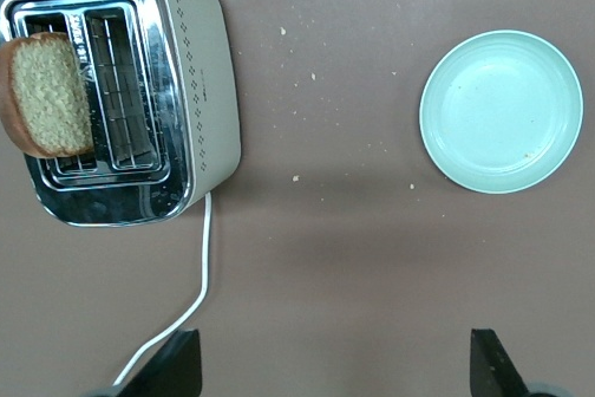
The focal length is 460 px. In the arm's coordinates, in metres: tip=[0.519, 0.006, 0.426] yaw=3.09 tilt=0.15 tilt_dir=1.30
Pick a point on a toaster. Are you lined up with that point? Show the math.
Toaster: at (143, 25)
Where the gripper would land: (368, 136)
Gap right in the image: about -0.182 m
Gap up in the image: about 0.130 m
Image right, in the arm's axes = (cos(yaw), sin(yaw)) = (cos(3.09), sin(3.09)) = (-0.999, 0.052)
Image up, in the arm's axes = (-sin(yaw), cos(yaw)) = (-0.052, -0.999)
Move = gap right * image right + gap up * image up = -0.182 * (-0.999, 0.052) + 0.130 * (-0.052, -0.999) = (0.175, -0.139) m
Target = tip + move = (0.519, 0.006) + (0.175, -0.139) = (0.694, -0.133) m
Length of the move = sqrt(0.175^2 + (-0.139)^2) = 0.223 m
Lined up (within 0.02 m)? 0.223 >= 0.02, so no
